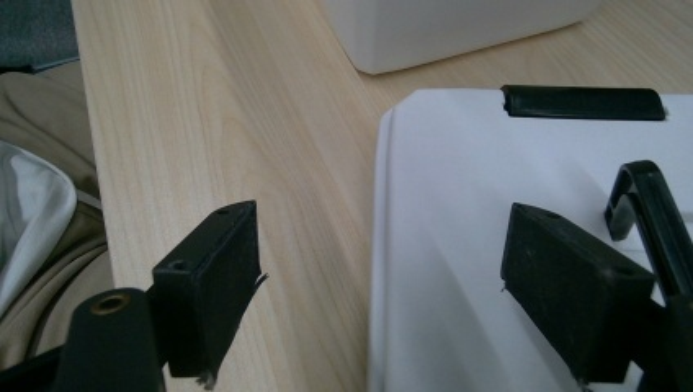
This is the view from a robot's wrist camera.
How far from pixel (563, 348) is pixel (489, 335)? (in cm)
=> 4.3
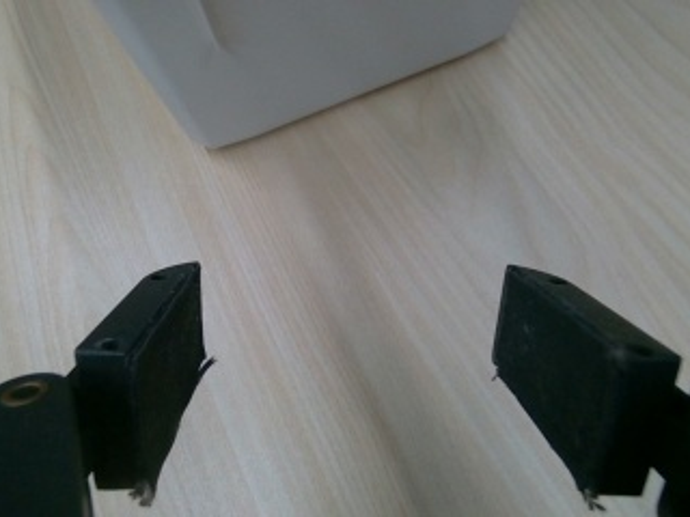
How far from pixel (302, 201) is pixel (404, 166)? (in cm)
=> 4.7
